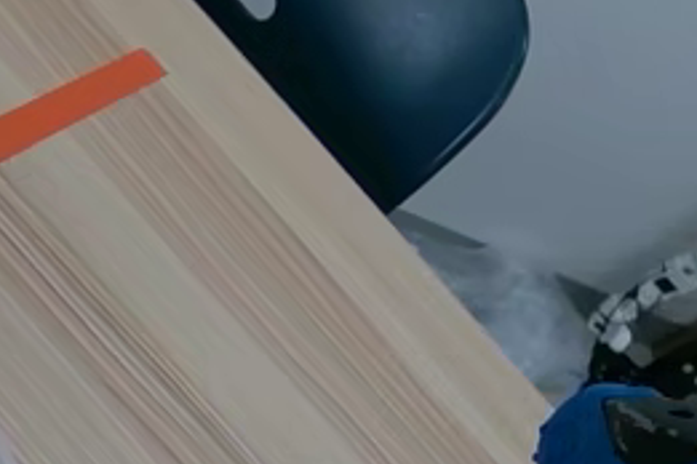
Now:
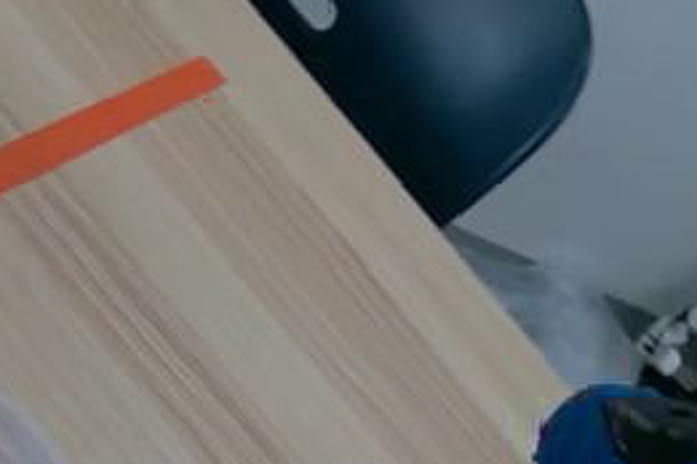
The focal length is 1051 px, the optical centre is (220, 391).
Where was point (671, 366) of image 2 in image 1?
[622, 343]
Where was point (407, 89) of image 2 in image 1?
[348, 76]
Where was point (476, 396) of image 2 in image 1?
[425, 378]
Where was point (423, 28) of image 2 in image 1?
[362, 15]
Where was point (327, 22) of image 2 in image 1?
[267, 12]
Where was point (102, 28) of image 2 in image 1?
[41, 22]
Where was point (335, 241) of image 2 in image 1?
[280, 229]
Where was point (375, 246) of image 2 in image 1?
[320, 233]
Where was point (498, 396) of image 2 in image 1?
[446, 377]
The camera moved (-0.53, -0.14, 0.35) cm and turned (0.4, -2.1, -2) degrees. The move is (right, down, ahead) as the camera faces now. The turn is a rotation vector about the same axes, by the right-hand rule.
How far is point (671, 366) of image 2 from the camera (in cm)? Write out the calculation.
Match in image 1: (622, 343)
Lens distortion: small
With the camera's turn undone = (622, 343) rotated by (-0.4, 2.1, 2) degrees = (668, 365)
Shift in x = 668 - 671 = -3 px, too small to triangulate
Depth: about 185.1 cm
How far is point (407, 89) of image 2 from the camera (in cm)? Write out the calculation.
Match in image 1: (348, 76)
Lens distortion: small
With the camera's turn undone = (348, 76) rotated by (-0.4, 2.1, 2) degrees = (398, 88)
Shift in x = 398 - 407 = -9 px, too small to triangulate
Depth: about 69.0 cm
